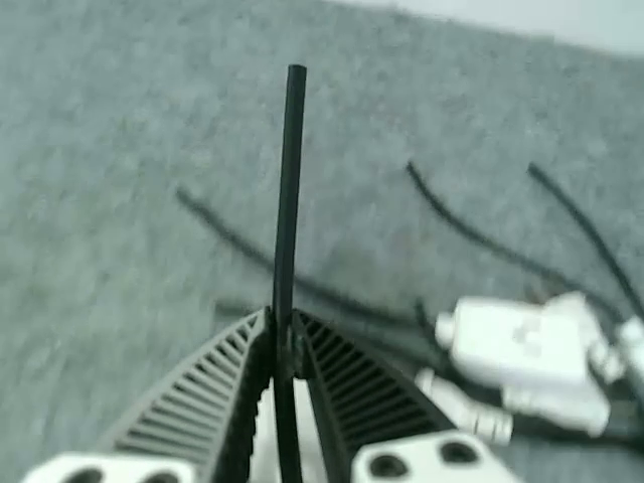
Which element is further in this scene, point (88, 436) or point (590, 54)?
point (590, 54)

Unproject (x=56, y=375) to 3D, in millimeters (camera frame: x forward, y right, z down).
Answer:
(167, -96, 49)

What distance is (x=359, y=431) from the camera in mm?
83

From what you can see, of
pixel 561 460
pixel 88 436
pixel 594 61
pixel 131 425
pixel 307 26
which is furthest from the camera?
pixel 594 61

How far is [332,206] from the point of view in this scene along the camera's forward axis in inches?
9.11

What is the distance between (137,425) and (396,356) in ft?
0.436

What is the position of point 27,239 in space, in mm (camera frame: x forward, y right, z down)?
(190, -122, -1)

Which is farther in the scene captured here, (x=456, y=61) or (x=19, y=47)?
(x=456, y=61)

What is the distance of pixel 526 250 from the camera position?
242 mm

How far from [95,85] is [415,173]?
17.8 centimetres

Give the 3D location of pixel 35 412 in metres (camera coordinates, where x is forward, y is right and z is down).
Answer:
(0.159, -0.100, 0.060)

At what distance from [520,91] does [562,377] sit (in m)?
0.207

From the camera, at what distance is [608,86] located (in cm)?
33.8

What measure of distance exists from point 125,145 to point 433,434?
0.202m

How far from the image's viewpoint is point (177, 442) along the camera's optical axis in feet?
0.256

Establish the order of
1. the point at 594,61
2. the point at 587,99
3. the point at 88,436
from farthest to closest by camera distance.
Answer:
the point at 594,61
the point at 587,99
the point at 88,436

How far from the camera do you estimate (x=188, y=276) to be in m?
0.196

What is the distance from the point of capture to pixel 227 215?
21.6 cm

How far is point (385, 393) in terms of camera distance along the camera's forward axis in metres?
0.092

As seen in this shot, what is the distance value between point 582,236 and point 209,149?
0.208 meters

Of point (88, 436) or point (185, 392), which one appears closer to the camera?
point (185, 392)

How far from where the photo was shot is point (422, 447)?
0.244ft

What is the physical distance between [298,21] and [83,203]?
0.186m
